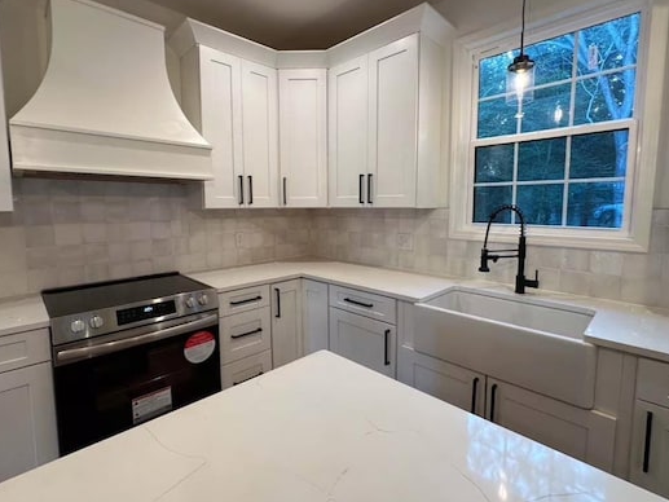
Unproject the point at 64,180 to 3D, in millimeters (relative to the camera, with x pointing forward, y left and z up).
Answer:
(2043, 1570, 411)

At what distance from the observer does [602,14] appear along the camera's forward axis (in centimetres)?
181

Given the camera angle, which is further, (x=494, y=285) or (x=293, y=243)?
(x=293, y=243)

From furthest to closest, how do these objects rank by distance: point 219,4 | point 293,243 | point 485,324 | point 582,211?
point 293,243 → point 219,4 → point 582,211 → point 485,324

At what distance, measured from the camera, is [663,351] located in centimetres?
127

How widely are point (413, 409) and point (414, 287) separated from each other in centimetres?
135

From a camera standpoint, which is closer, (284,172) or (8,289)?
(8,289)

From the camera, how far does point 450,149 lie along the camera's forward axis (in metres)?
2.39

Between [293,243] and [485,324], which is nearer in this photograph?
[485,324]

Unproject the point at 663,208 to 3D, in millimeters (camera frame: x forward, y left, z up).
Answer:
(1705, -1522, 197)

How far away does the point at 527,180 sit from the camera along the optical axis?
216 centimetres

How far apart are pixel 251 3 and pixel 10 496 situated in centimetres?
268

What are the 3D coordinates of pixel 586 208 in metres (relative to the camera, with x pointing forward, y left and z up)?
(1.95, -1.35, 0.23)

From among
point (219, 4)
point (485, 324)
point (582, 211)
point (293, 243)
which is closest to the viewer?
point (485, 324)

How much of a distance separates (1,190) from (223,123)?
124 centimetres

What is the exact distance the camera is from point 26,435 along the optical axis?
61.0 inches

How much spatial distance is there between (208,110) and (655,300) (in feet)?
8.73

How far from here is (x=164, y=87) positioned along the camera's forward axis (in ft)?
6.74

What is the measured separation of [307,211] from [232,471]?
2798 millimetres

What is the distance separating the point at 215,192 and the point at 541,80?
2083 millimetres

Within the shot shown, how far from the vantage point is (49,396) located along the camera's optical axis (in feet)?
5.24

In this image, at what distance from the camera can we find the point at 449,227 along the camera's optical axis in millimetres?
2438

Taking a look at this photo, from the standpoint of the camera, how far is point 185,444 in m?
0.74
